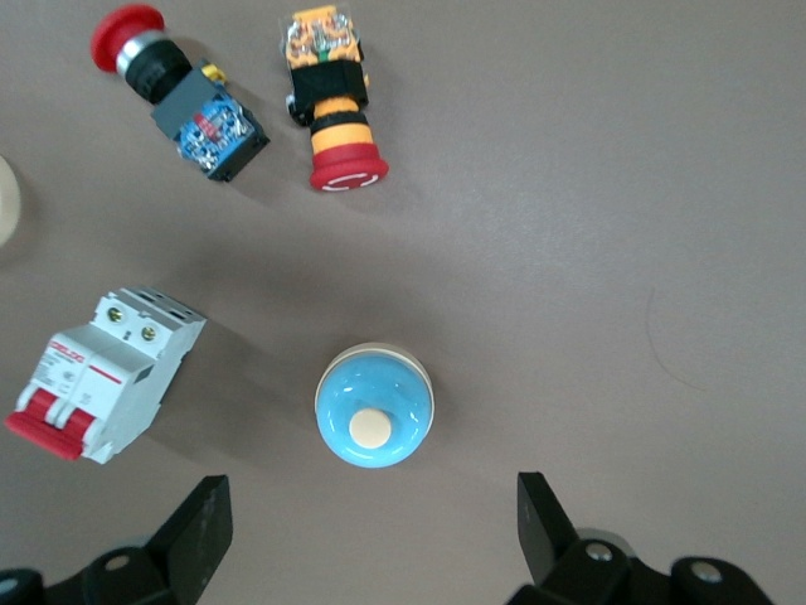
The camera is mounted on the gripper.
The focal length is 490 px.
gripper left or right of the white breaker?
right
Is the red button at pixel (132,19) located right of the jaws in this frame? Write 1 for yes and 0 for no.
0
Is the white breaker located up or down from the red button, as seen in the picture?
down
